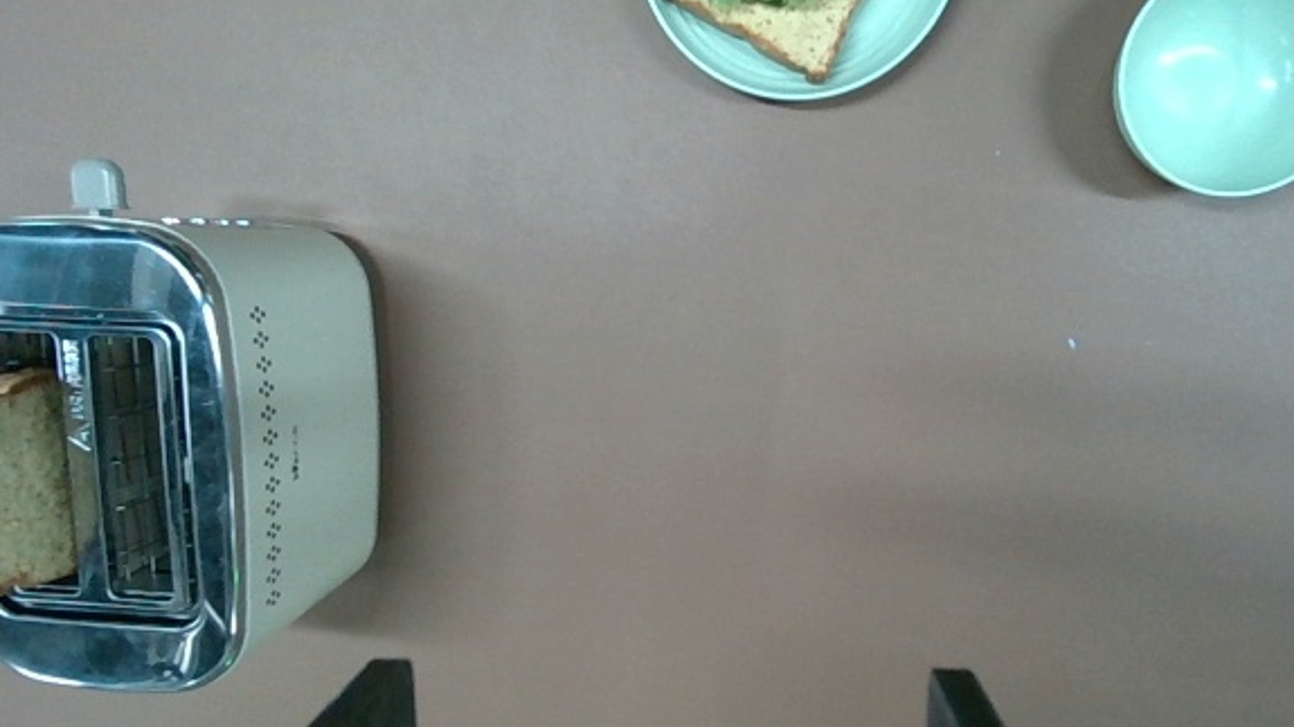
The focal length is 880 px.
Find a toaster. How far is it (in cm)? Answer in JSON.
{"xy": [208, 343], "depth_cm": 43.1}
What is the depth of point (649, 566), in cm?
61.7
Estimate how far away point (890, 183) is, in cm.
56.1
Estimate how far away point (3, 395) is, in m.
0.420
